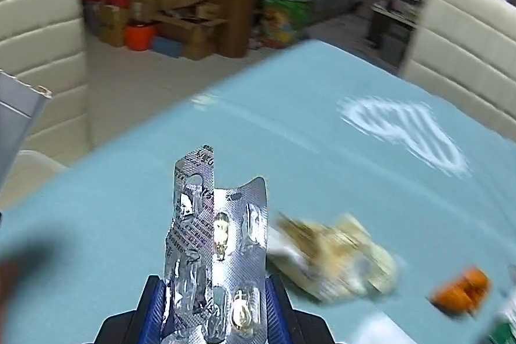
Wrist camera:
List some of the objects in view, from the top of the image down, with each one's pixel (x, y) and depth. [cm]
cardboard box: [205, 11], 201.1 cm
cardboard box: [113, 20], 213.5 cm
orange bucket: [139, 37], 215.9 cm
cardboard box: [198, 38], 206.7 cm
crumpled yellow wrapper: [339, 261], 20.5 cm

